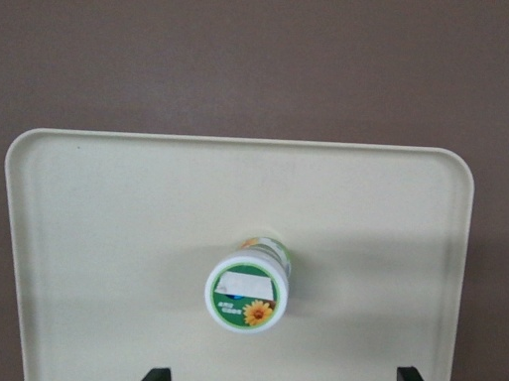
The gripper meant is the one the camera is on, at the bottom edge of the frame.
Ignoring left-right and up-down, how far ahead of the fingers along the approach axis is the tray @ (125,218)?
About 17.8 cm.
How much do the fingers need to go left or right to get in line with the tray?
14.9 cm left.
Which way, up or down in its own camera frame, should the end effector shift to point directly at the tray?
Up.
